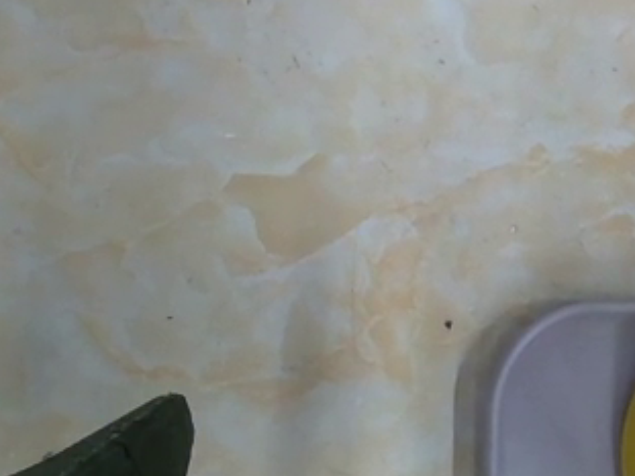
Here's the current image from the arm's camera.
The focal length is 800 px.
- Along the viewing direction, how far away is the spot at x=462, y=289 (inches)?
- 9.7in.
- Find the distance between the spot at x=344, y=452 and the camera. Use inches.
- 9.3in.
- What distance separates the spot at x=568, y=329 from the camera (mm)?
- 245mm.
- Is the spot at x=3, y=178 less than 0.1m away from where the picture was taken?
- No.
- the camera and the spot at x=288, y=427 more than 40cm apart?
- No.
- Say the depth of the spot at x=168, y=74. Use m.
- 0.243m.
